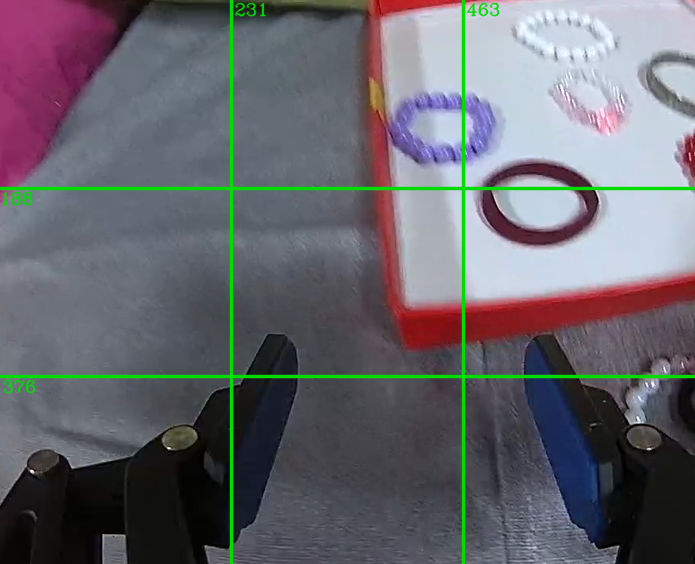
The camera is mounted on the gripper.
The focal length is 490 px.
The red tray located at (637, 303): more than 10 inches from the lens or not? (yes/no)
no
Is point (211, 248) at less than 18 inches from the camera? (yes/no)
yes
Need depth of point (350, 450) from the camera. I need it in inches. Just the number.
6.6
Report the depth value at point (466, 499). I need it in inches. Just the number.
5.9
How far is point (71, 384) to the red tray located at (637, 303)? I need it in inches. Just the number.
10.0
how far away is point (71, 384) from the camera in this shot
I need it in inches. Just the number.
8.2
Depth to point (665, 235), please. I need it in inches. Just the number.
7.0
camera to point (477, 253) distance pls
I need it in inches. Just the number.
7.8
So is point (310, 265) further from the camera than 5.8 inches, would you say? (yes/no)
yes
